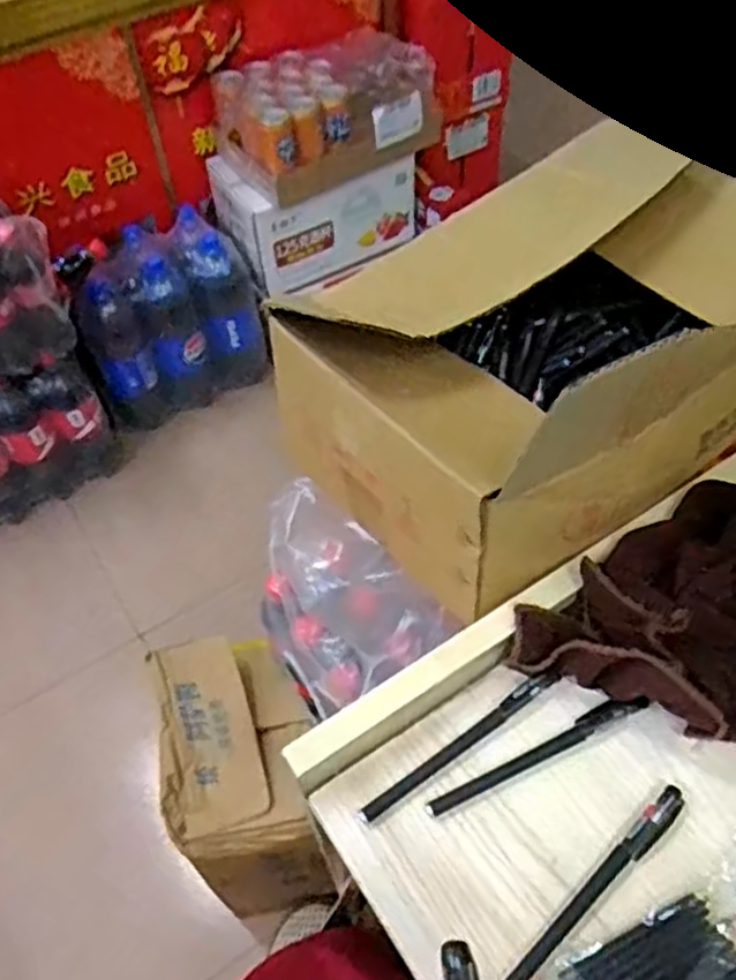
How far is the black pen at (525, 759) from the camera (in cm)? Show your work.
Edge pixels: (429, 814), (642, 697)
True size across the line of sight ~ 13.9 cm
Size in pixels = sqrt((642 - 429)**2 + (814 - 697)**2) = 243 px
Focal length ~ 780 px
Distance from the camera = focal length * true size / size in pixels = 780 * 13.9 / 243 = 44.6 cm
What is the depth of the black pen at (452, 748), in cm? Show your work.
Edge pixels: (364, 821), (551, 673)
True size across the line of sight ~ 13.7 cm
Size in pixels = sqrt((551 - 364)**2 + (821 - 673)**2) = 238 px
Distance from the camera = focal length * true size / size in pixels = 780 * 13.7 / 238 = 44.9 cm
